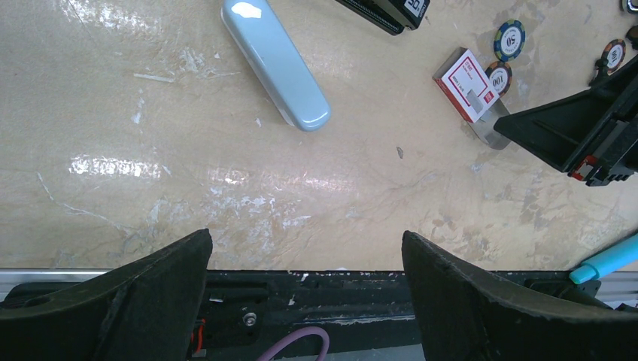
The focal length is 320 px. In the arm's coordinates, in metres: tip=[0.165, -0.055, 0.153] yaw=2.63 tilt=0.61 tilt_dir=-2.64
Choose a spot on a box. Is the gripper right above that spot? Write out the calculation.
Box: at (461, 79)
Where the gripper would land: (252, 158)
Offset right in the picture ≈ 0.199 m
Offset up in the picture ≈ 0.067 m
Picture right, in the arm's axes = (cos(yaw), sin(yaw)) = (cos(2.63), sin(2.63)) = (-0.872, 0.490)
Picture up, in the arm's axes = (-sin(yaw), cos(yaw)) = (-0.490, -0.872)
Move = offset right × picture right + offset up × picture up = 0.199 × (-0.872, 0.490) + 0.067 × (-0.490, -0.872) = (-0.206, 0.039) m
New position = tip + move = (0.165, -0.055) + (-0.206, 0.039) = (-0.041, -0.016) m
Distance to move = √((-0.206)² + 0.039²) = 0.210 m
Lined up (within 0.02 m)? 0.210 ≥ 0.02, so no
